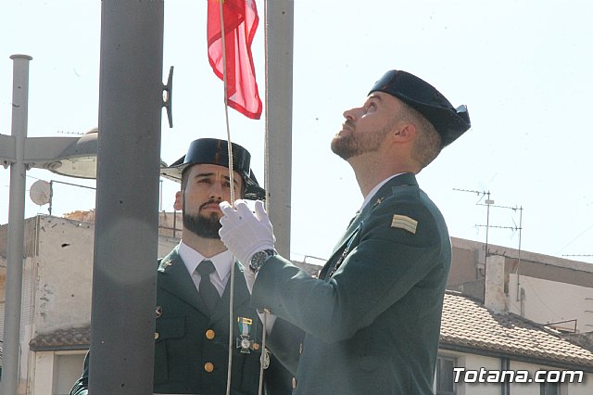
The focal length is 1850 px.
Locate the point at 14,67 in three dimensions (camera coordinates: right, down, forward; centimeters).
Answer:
(-210, -97, 1375)

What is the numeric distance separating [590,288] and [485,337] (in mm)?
18795

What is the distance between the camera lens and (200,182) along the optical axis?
25.4 feet

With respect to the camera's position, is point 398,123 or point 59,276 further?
point 59,276

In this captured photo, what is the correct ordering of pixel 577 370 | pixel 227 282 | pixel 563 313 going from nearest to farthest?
pixel 227 282 → pixel 577 370 → pixel 563 313

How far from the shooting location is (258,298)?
5372mm

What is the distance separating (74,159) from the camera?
12.7m

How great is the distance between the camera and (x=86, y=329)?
156 feet

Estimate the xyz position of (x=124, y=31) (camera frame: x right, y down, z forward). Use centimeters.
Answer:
(-50, -48, 533)

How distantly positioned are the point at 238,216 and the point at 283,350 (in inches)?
29.9

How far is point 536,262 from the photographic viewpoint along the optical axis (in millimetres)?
67603

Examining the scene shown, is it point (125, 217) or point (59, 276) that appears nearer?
point (125, 217)

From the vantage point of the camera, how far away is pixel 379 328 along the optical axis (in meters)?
5.22

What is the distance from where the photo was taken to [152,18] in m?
5.36

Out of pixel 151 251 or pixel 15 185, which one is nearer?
pixel 151 251

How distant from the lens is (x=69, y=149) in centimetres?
1294

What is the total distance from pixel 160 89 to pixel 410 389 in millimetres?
1134

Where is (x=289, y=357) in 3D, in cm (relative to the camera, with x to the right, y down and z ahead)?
(-2, 53, 607)

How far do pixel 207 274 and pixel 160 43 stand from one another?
2177mm

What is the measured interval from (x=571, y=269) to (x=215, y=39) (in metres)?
64.5

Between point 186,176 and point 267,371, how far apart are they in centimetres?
121

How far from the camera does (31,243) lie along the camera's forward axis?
158 ft

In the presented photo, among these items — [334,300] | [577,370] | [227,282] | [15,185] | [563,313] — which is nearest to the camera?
[334,300]
